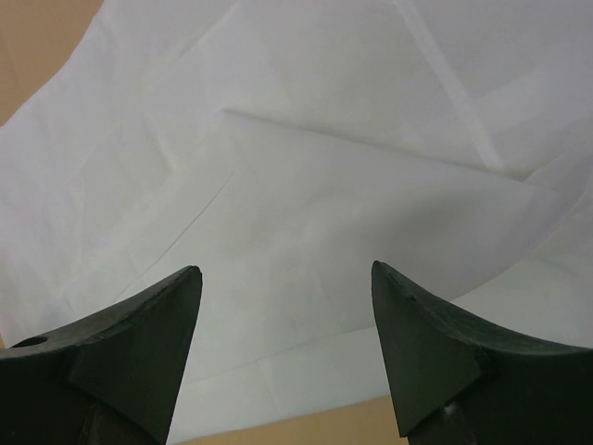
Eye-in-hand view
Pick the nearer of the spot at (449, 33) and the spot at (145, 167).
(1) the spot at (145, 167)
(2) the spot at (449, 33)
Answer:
(2) the spot at (449, 33)
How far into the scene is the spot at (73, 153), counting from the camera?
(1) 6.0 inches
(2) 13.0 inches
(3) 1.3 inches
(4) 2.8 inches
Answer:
(2) 13.0 inches
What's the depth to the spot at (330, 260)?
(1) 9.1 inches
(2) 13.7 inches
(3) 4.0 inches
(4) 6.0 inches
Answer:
(1) 9.1 inches
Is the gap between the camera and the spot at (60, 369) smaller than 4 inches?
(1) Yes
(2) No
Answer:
(1) Yes
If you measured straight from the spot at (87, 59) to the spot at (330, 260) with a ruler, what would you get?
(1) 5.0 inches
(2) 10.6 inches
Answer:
(2) 10.6 inches
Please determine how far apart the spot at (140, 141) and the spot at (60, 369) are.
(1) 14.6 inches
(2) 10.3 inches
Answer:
(2) 10.3 inches
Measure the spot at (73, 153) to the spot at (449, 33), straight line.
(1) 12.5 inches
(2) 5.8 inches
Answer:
(1) 12.5 inches
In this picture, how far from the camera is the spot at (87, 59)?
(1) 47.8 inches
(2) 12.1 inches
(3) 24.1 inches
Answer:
(2) 12.1 inches
